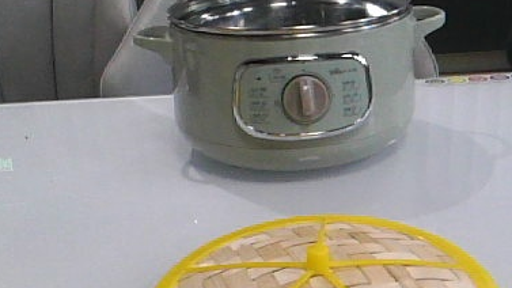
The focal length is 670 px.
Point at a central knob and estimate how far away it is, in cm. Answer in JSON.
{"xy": [306, 93], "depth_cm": 56.3}
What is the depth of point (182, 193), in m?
0.61
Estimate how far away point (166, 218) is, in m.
0.56
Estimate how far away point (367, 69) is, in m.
0.58
